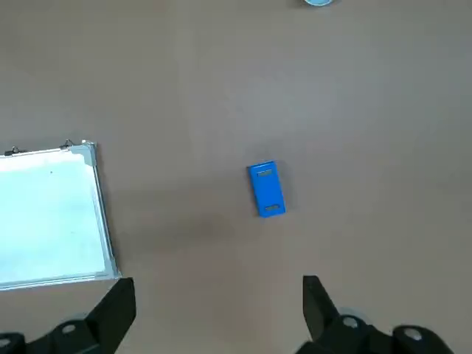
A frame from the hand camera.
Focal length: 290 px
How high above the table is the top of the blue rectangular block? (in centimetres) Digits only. 3.1
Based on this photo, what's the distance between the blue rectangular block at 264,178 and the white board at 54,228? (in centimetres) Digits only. 46.6
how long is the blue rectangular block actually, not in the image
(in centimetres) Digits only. 10.7
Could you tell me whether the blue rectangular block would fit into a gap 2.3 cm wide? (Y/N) N
